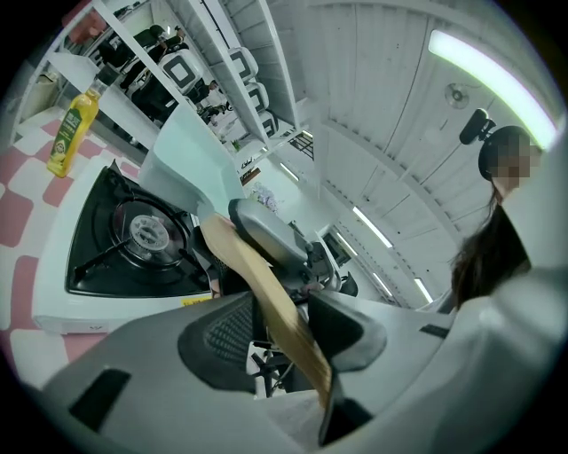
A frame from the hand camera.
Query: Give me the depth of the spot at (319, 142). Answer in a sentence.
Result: It's roughly 2.48 m from the lens.
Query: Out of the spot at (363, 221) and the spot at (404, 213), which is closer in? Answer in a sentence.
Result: It looks like the spot at (404, 213) is nearer.
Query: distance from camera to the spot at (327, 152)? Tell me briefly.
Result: 2.90 m or so.
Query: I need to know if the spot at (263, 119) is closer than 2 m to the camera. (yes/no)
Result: yes
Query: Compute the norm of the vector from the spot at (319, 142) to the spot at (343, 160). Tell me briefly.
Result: 0.65 m
